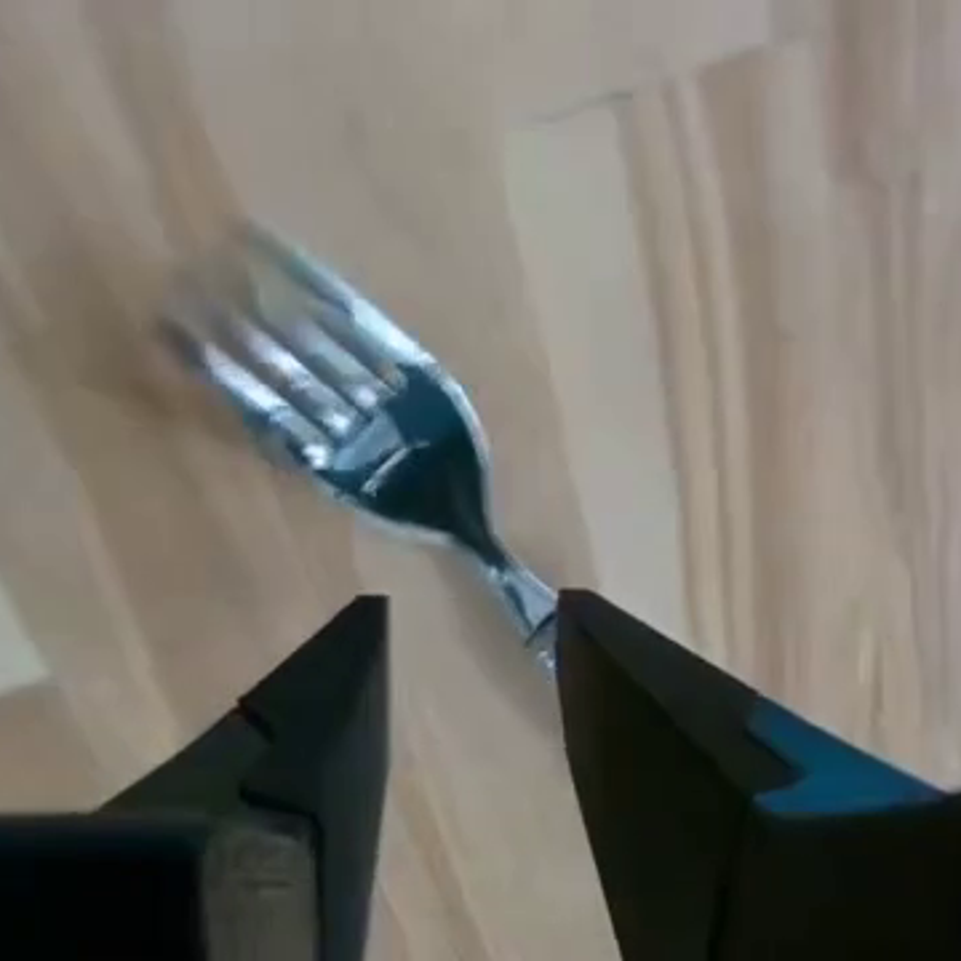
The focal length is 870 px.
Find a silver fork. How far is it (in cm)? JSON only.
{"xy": [353, 425], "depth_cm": 12.7}
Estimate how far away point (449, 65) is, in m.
0.111
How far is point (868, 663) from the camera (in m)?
0.150
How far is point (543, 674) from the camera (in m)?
0.145
